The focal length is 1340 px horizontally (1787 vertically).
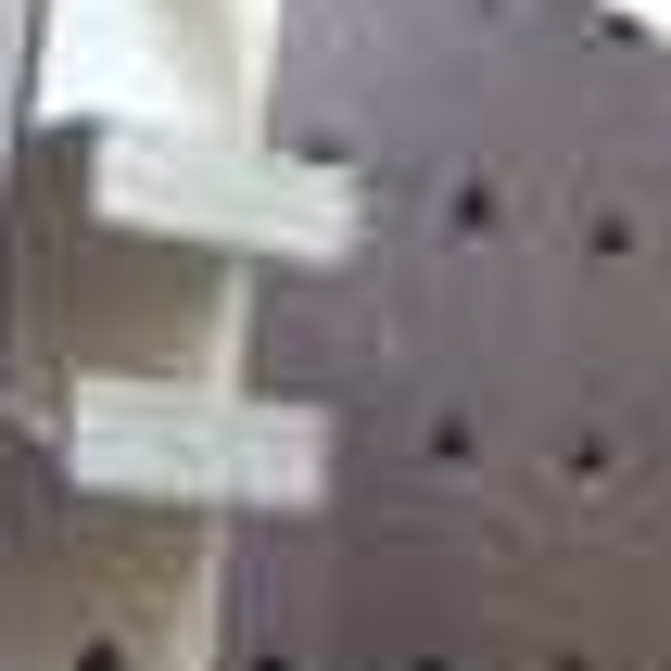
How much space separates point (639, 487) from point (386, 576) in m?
0.046

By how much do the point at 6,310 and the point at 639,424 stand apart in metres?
0.100

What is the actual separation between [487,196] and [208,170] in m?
0.063

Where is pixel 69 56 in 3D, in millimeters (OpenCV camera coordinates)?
(-31, -24, 153)

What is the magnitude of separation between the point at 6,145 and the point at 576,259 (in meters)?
0.086

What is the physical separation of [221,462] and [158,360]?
0.025 meters

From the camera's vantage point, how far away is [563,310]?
0.194 metres

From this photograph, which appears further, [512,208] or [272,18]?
[512,208]

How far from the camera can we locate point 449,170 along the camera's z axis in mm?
183

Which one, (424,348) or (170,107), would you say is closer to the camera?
(170,107)

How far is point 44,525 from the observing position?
0.154 metres

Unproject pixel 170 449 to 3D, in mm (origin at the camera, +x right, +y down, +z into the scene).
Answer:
(-17, 9, 134)

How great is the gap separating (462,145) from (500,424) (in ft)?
0.101

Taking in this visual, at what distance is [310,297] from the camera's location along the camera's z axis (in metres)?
0.174

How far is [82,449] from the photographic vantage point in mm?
129

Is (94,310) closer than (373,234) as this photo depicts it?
Yes

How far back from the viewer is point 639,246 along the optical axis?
200 mm

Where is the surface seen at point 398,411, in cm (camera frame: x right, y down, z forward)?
(0.9, 0.8, 18.1)

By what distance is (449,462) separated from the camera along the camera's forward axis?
0.194 m

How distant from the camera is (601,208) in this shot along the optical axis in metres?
0.197

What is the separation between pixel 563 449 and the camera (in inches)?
7.70
